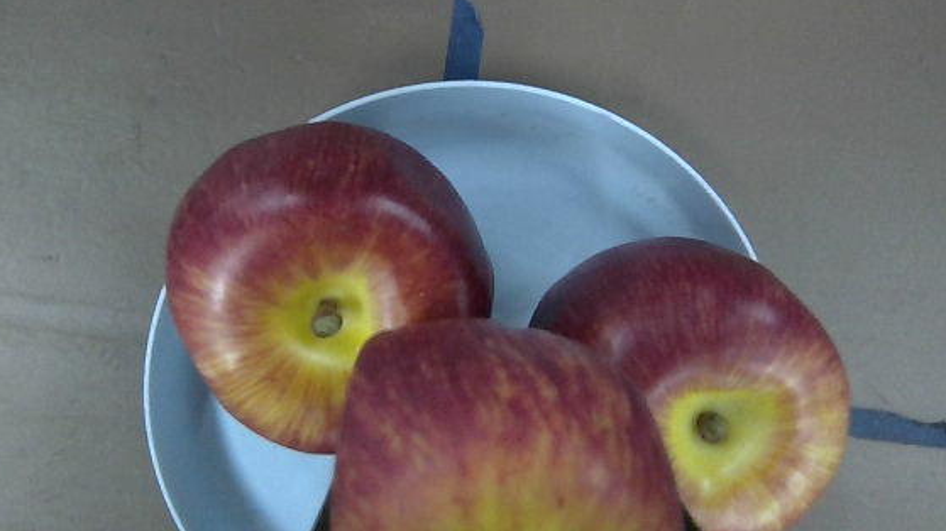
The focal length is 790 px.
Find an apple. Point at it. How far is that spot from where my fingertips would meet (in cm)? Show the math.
Where the fingertips would meet: pixel (494, 504), depth ≈ 16.0 cm
Apple: pixel (322, 237), depth ≈ 16.5 cm
Ahead = object depth - fingertip depth = 16.5 - 16.0 = 0.5 cm
Right of the fingertips ≈ -3.6 cm
Down from the fingertips ≈ -5.4 cm
Distance = √(ahead² + right² + down²) = √(0.5² + (-3.6)² + (-5.4)²) = 6.5 cm
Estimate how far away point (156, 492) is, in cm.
25.0
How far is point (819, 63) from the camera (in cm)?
23.2
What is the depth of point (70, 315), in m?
0.240
